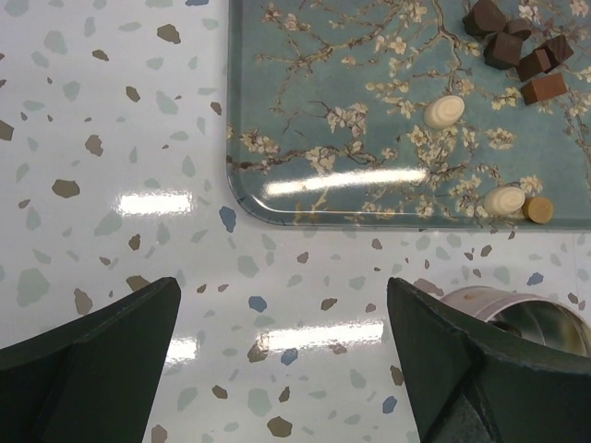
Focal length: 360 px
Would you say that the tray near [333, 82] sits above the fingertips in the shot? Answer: yep
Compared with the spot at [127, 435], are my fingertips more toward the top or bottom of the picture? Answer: top
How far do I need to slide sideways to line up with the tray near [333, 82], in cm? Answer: 3.8 cm to the right
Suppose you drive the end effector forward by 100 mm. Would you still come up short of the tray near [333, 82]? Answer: yep
